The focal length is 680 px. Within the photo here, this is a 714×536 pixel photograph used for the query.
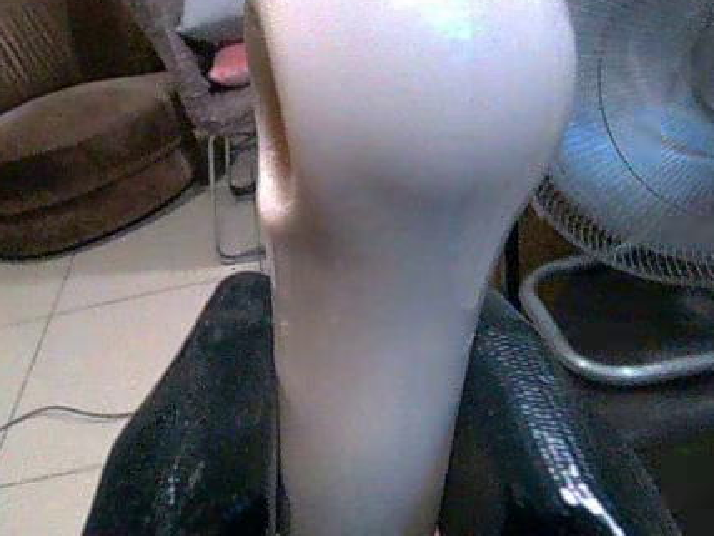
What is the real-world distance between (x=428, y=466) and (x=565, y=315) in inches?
32.31

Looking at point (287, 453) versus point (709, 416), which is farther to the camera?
point (709, 416)

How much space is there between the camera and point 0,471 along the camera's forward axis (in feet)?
3.94

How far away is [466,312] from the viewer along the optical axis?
6.4cm

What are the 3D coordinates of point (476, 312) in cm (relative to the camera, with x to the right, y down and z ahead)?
(1.1, 0.4, 6.6)

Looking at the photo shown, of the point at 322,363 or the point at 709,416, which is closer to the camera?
the point at 322,363

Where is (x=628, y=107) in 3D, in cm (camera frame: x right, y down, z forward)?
(26.6, -15.9, 68.9)

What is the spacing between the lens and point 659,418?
2.408ft

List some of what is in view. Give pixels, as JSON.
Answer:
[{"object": "brown armchair", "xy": [29, 127]}]

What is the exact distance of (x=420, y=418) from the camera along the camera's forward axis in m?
0.07

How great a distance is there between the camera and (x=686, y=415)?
28.92 inches

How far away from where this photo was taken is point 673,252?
2.444 ft

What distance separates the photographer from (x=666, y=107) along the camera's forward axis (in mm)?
686

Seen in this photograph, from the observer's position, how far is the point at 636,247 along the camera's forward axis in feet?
2.47

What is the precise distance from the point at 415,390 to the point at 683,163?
0.72 meters
